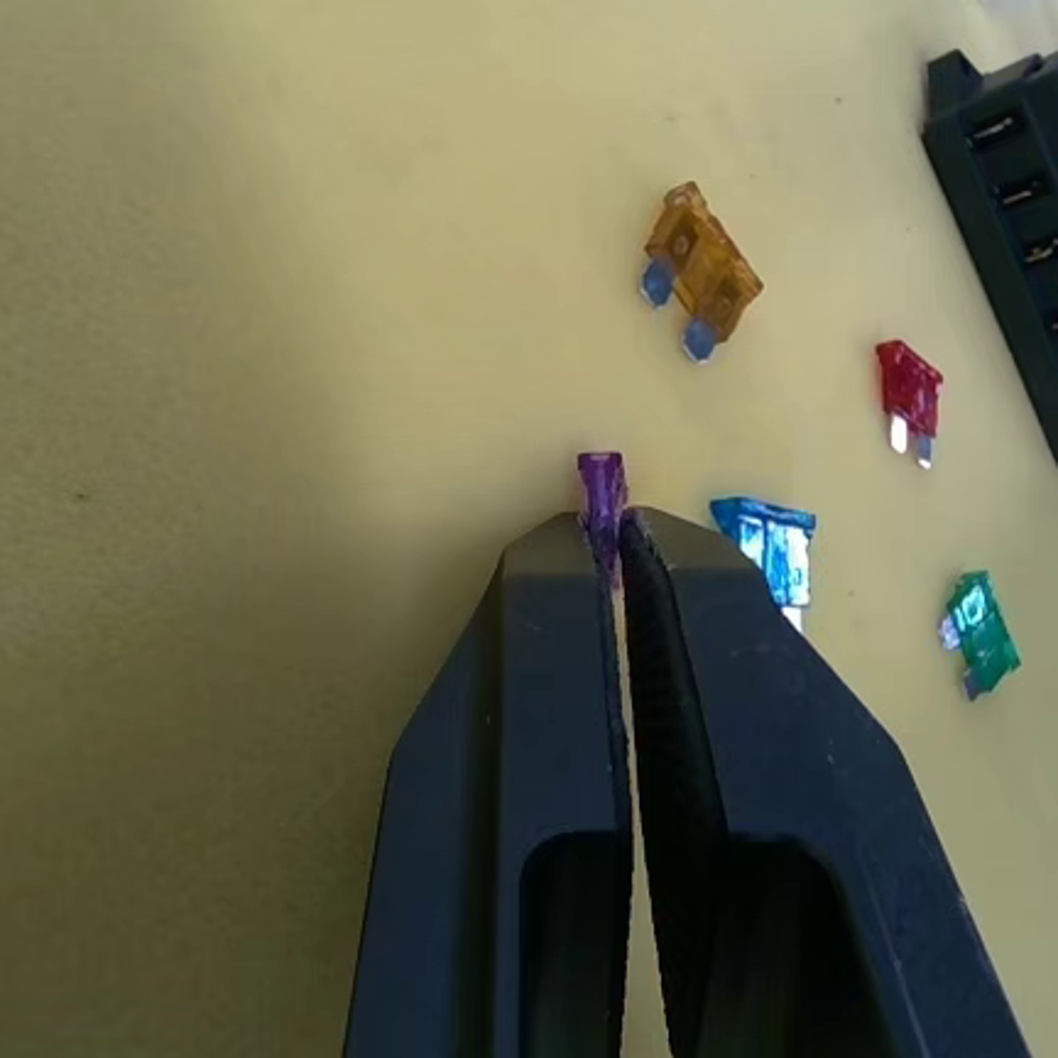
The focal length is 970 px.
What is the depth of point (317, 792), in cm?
7.5
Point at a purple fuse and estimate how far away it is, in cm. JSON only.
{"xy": [598, 491], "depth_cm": 10.1}
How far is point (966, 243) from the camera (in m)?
0.224
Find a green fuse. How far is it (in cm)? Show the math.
Position in the image: (980, 633)
Edge pixels: (956, 581), (995, 687)
Span in pixels = √((995 - 956)² + (687 - 581)²) = 113 px
Actual span ≈ 1.9 cm
Distance = focal length · actual span / span in pixels = 970 · 1.9 / 113 = 16.3 cm
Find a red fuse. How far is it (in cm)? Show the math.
Position in the image: (909, 393)
Edge pixels: (906, 345), (918, 464)
Span in pixels = √((918 - 906)² + (464 - 345)²) = 120 px
Actual span ≈ 2.1 cm
Distance = focal length · actual span / span in pixels = 970 · 2.1 / 120 = 17.0 cm
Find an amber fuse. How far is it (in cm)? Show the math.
Position in the image: (699, 265)
Edge pixels: (656, 216), (731, 331)
Span in pixels = √((731 - 656)² + (331 - 216)²) = 137 px
Actual span ≈ 1.8 cm
Distance = focal length · actual span / span in pixels = 970 · 1.8 / 137 = 12.7 cm
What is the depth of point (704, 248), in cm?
12.6
